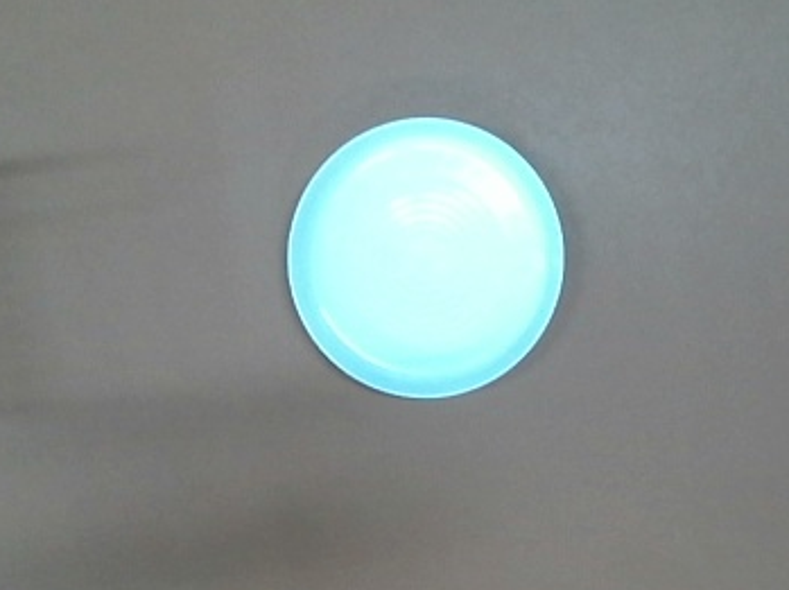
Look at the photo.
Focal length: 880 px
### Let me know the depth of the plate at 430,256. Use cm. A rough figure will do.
Maybe 60 centimeters.

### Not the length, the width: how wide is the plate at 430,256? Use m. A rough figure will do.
roughly 0.19 meters

